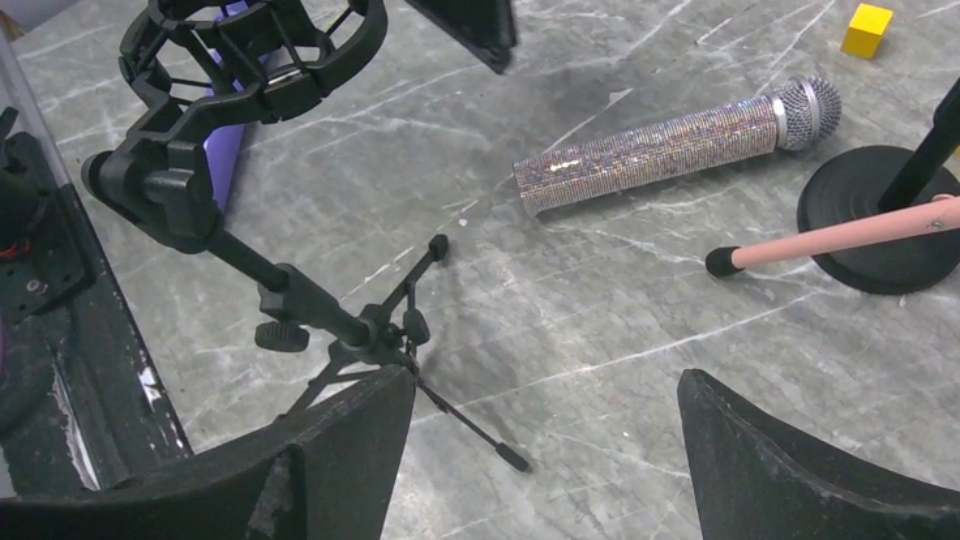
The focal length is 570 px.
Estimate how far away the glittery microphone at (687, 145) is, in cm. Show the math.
Real size ≈ 22.7 cm
Endpoints: (521, 196), (839, 100)
Size in the image = √((839 - 521)² + (196 - 100)²) = 332 px
Depth = focal length × real size / size in the image = 570 × 22.7 / 332 = 39.0 cm
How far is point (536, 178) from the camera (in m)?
0.402
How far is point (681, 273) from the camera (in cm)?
40.0
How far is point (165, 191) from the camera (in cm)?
17.2
